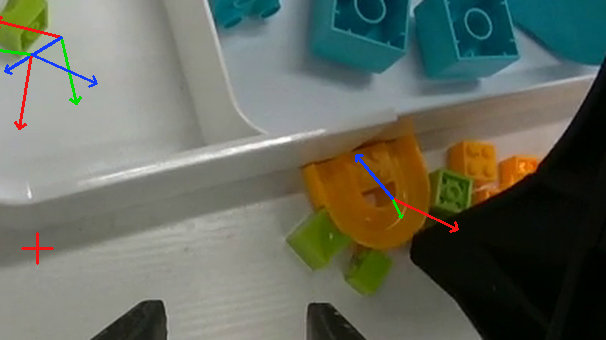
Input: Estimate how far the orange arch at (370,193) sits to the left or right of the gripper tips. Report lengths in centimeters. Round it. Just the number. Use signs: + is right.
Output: 5
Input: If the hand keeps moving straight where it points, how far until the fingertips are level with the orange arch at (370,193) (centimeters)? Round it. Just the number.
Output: 8
